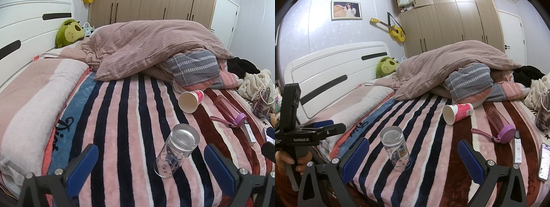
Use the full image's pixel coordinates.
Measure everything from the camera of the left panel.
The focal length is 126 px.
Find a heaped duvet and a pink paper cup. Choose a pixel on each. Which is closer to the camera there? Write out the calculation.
Heaped duvet: pixel (151, 49), depth ≈ 58.5 cm
Pink paper cup: pixel (190, 101), depth ≈ 45.3 cm
Compare the depths: 45.3 < 58.5
Closer: pink paper cup
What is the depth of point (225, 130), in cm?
42.2
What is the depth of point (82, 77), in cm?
55.5
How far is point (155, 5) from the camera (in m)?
1.547
